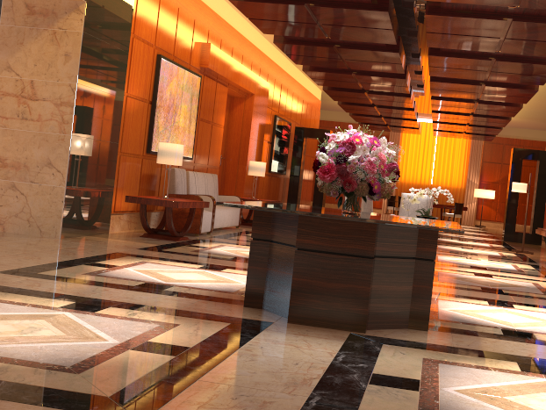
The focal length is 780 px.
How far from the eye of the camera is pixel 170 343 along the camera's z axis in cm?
420

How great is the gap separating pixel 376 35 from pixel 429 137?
822 inches

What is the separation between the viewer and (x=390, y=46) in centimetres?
1288

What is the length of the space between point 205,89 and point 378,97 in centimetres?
664

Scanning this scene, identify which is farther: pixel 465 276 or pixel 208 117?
pixel 208 117

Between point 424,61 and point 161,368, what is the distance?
15.7 meters

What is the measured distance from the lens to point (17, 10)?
362 inches

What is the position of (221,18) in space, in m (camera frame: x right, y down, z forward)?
(-0.94, -3.44, 14.37)

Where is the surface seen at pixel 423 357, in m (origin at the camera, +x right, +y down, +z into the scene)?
(0.87, 0.88, 4.45)

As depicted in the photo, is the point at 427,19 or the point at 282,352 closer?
the point at 282,352

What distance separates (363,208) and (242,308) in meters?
4.30

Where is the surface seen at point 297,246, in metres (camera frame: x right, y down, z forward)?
(0.16, 0.27, 5.12)

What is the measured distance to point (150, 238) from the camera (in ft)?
34.0

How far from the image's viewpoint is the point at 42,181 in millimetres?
9145

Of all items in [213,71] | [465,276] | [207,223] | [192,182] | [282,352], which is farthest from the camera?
[213,71]

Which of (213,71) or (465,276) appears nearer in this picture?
(465,276)

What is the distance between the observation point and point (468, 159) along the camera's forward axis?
1246 inches

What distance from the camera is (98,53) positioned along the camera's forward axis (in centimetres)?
948

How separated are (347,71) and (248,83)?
80.8 inches

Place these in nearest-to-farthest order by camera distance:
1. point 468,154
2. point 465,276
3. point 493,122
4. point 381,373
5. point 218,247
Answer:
point 381,373 → point 465,276 → point 218,247 → point 493,122 → point 468,154

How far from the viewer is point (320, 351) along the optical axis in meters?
4.36

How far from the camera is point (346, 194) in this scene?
5.54 m

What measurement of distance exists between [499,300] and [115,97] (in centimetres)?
547
